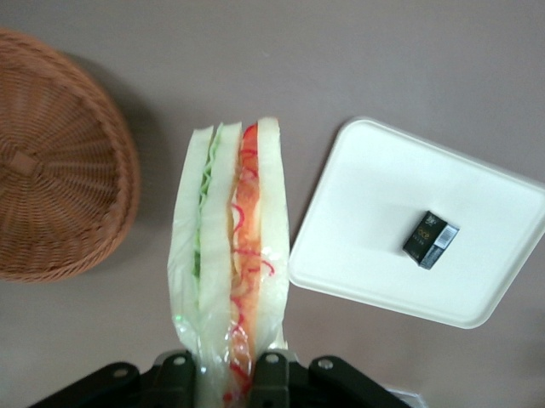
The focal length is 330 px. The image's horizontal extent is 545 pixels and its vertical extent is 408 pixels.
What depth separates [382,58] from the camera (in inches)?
16.66

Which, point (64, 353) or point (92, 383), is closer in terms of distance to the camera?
point (92, 383)

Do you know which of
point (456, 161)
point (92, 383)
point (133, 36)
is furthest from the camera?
point (456, 161)

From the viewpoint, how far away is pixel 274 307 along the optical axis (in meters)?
0.127

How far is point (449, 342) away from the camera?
594 millimetres

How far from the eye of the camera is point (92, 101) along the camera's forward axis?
1.149ft

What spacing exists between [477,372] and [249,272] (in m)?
0.699

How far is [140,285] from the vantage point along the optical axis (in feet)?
1.627

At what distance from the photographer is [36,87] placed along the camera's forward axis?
38.1 centimetres

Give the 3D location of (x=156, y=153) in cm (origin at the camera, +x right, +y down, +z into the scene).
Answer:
(-15.6, -7.2, 43.4)

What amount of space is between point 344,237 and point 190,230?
39.0cm

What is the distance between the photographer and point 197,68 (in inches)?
15.98

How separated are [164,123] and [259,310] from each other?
36.0cm

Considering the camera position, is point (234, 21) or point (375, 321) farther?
point (375, 321)

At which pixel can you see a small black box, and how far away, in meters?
(431,238), 0.469 meters

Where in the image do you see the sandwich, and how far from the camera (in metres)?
[232, 254], 0.129 metres

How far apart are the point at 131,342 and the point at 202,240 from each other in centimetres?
48.9

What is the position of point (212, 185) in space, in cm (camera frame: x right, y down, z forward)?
(-2.7, -1.0, 14.5)

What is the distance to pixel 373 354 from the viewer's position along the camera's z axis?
0.584m

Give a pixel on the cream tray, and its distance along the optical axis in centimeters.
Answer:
(375, 254), 51.7 centimeters

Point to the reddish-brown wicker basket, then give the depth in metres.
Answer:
(60, 161), 0.411 metres
